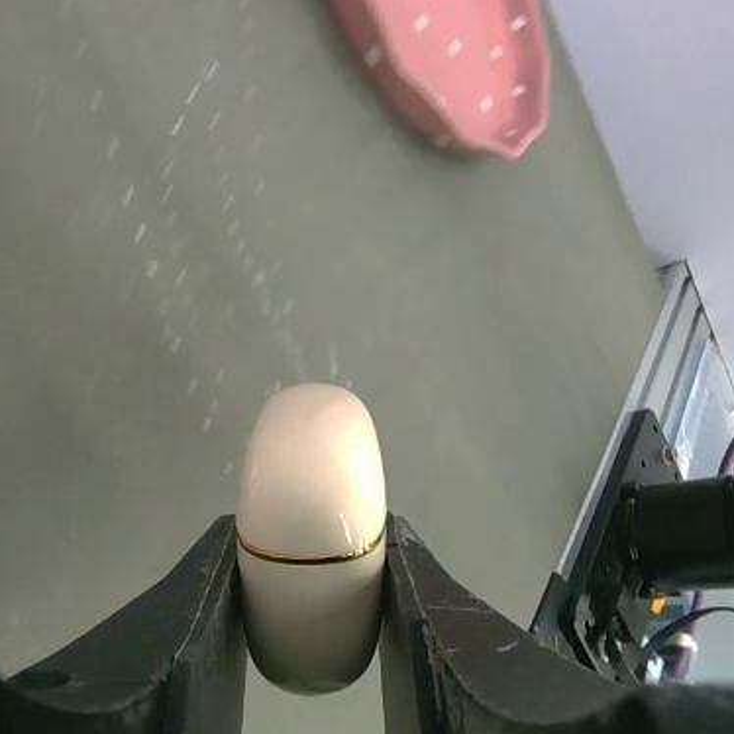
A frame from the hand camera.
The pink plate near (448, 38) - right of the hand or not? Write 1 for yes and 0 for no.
1
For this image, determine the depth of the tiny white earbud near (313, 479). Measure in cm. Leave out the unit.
11.0
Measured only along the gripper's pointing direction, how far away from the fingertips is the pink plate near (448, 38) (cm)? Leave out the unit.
33.1
